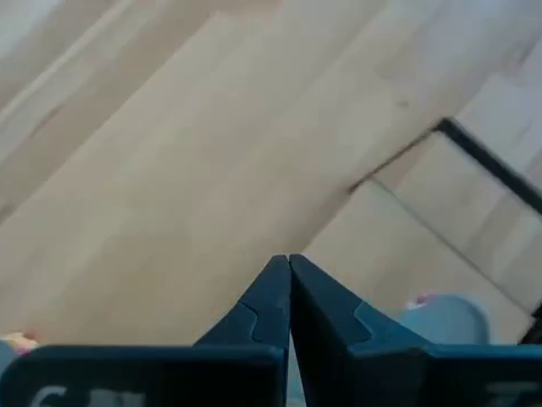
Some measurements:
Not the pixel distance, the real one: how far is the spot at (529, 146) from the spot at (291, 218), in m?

0.279 meters

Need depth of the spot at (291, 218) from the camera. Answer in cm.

38.9 centimeters

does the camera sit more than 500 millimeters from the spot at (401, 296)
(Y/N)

N

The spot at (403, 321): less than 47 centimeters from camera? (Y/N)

Y

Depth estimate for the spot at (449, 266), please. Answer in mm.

349 millimeters

